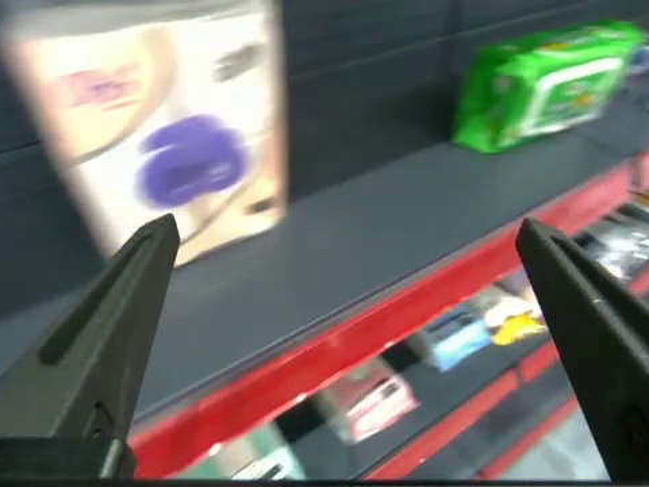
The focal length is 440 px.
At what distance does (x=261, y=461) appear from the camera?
590 millimetres

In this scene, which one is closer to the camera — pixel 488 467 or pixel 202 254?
pixel 202 254

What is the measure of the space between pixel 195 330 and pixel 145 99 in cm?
16.6

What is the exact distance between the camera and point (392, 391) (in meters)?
0.688

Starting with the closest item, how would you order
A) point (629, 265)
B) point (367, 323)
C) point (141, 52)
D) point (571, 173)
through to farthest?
point (141, 52)
point (367, 323)
point (571, 173)
point (629, 265)

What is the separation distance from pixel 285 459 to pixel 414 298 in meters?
0.359

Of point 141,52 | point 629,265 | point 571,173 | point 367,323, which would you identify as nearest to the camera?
point 141,52

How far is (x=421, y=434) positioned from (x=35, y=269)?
0.568 m

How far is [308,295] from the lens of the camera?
1.168 feet

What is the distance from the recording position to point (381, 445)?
2.180ft

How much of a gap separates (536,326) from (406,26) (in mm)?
571

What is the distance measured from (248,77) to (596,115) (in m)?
0.480

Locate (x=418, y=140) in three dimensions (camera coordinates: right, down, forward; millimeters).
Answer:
(111, -123, 534)

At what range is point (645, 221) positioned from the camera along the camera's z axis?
0.995 meters

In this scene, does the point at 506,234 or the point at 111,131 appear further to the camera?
the point at 506,234

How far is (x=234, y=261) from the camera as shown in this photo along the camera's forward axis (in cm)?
38.7

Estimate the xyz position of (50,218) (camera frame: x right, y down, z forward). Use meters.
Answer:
(-0.269, -0.024, 0.432)

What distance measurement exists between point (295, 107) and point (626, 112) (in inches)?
16.71

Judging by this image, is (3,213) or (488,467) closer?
(3,213)

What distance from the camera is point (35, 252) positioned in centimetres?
39.8

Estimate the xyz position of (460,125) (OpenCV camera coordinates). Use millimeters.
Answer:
(154, -134, 511)

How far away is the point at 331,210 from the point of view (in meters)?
0.436

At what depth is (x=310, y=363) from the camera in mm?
340
